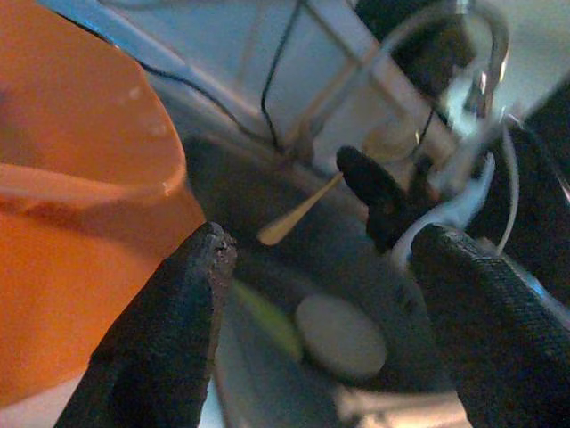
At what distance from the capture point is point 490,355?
0.217 feet

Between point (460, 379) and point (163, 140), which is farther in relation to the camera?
point (163, 140)

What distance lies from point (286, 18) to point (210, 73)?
13.1cm

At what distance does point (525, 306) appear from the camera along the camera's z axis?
6.4cm

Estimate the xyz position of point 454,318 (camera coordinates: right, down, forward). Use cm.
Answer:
(3.6, 2.2, 7.8)

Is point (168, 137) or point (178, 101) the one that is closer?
point (168, 137)

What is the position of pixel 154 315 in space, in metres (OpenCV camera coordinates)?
(-0.024, 0.018, 0.064)

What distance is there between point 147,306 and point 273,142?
57.6 cm

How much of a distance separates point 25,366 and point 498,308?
0.16m

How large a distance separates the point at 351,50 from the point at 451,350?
0.54 meters

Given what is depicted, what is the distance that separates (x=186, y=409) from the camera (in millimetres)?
68

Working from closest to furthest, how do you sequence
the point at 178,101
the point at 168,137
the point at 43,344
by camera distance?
the point at 43,344
the point at 168,137
the point at 178,101

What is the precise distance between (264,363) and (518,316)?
19.6 centimetres

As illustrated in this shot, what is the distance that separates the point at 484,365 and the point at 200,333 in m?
0.06

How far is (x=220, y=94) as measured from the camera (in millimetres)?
536

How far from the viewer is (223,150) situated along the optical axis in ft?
1.59

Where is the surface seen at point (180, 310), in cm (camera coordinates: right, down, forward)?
(-2.0, 1.7, 6.6)

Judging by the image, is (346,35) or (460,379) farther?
(346,35)

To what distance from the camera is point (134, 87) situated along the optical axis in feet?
0.71

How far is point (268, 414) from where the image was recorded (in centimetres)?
20.5

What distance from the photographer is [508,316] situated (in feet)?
0.21

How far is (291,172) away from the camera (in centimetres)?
59.6

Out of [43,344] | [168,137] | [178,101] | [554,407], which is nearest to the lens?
[554,407]
